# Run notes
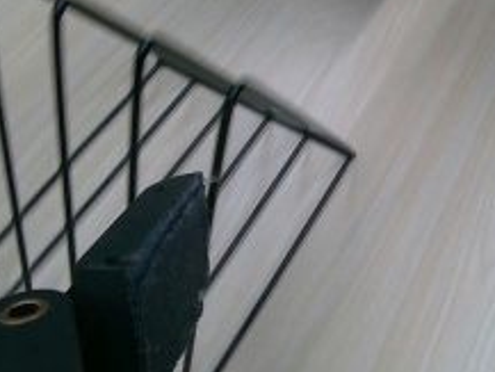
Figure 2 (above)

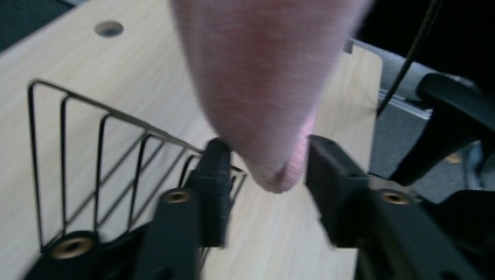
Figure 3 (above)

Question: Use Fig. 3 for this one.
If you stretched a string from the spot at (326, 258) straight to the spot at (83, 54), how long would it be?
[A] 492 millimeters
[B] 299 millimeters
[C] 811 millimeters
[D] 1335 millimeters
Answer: [A]

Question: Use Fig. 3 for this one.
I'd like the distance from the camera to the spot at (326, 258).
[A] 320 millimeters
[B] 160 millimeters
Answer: [A]

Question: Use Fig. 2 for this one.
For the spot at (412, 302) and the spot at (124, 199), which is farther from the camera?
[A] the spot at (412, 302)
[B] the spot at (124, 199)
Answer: [B]

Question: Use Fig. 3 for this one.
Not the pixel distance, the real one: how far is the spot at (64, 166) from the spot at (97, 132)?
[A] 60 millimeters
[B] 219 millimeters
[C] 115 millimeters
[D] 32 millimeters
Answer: [A]

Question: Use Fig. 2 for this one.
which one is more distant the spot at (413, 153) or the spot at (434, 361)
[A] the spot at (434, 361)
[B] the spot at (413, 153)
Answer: [B]

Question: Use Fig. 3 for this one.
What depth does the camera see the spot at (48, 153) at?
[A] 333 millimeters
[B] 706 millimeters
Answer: [A]

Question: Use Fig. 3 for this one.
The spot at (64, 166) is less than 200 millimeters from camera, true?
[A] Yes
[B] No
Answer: [B]

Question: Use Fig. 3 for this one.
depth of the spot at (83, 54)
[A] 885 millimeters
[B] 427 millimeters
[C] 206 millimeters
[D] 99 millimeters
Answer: [B]

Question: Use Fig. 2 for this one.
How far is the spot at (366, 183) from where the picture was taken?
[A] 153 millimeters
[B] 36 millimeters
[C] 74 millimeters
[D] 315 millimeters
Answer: [D]

